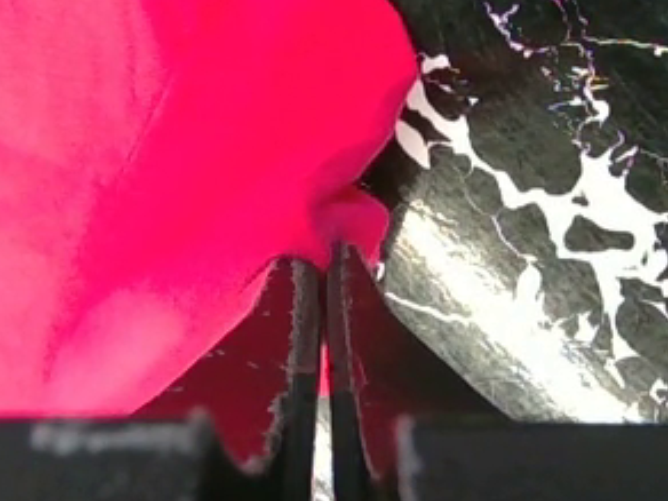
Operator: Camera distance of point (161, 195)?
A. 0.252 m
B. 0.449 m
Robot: A.
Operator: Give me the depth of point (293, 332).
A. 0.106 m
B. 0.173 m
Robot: A.
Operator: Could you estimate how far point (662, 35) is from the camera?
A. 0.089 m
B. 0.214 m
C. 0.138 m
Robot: B.
